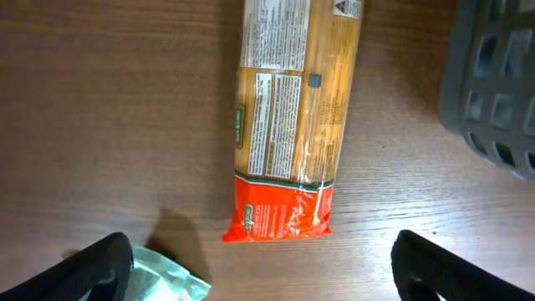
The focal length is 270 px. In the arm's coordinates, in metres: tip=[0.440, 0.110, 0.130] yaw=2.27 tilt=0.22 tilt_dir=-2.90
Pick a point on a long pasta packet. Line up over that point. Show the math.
Long pasta packet: at (292, 125)
Where the gripper would land: (252, 159)
Offset right in the image ≈ 0.030 m
Offset up in the image ≈ 0.026 m
Image right, in the arm's axes = (cos(yaw), sin(yaw)) = (cos(2.27), sin(2.27)) = (-0.644, 0.765)
Image up, in the arm's axes = (-sin(yaw), cos(yaw)) = (-0.765, -0.644)
Move = offset right * image right + offset up * image up = 0.030 * (-0.644, 0.765) + 0.026 * (-0.765, -0.644) = (-0.039, 0.006) m
Target = tip + move = (0.440, 0.110) + (-0.039, 0.006) = (0.401, 0.116) m
Length of the move = sqrt((-0.039)^2 + 0.006^2) = 0.039 m
Lined up before moving (within 0.02 m)? 0.039 >= 0.02, so no
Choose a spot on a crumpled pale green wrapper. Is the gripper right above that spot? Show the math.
Crumpled pale green wrapper: at (171, 276)
Where the gripper would land: (252, 159)
Offset right in the image ≈ -0.067 m
Offset up in the image ≈ -0.103 m
Image right, in the arm's axes = (cos(yaw), sin(yaw)) = (cos(2.27), sin(2.27)) = (-0.644, 0.765)
Image up, in the arm's axes = (-sin(yaw), cos(yaw)) = (-0.765, -0.644)
Move = offset right * image right + offset up * image up = -0.067 * (-0.644, 0.765) + (-0.103) * (-0.765, -0.644) = (0.122, 0.015) m
Target = tip + move = (0.440, 0.110) + (0.122, 0.015) = (0.562, 0.125) m
Length of the move = sqrt(0.122^2 + 0.015^2) = 0.123 m
Lined up (within 0.02 m)? 0.123 >= 0.02, so no
